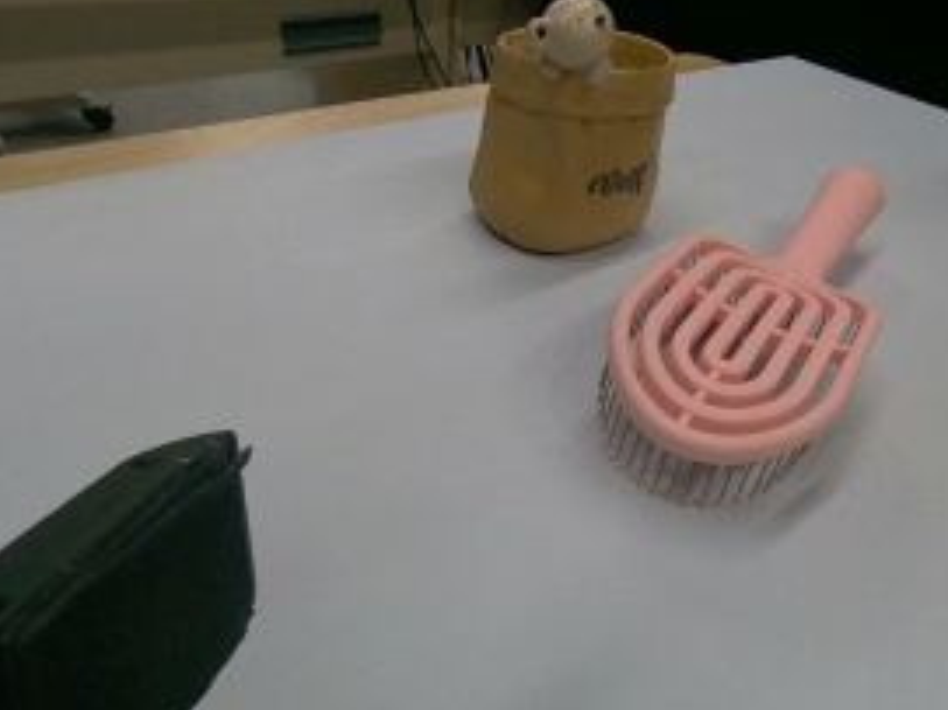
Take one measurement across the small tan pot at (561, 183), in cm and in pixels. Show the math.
Actual size ≈ 7.2 cm
Edge pixels: (485, 126), (654, 154)
Size in pixels = √((654 − 485)² + (154 − 126)²) = 171 px
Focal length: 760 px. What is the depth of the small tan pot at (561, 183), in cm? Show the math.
Depth = focal length × actual size ÷ size in pixels = 760 × 7.2 ÷ 171 = 32.0 cm
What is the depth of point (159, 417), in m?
0.224
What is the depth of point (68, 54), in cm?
120.6
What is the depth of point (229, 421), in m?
0.226
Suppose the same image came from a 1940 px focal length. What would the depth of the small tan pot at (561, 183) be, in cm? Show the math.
Depth = focal length × actual size ÷ size in pixels = 1940 × 7.2 ÷ 171 = 81.7 cm
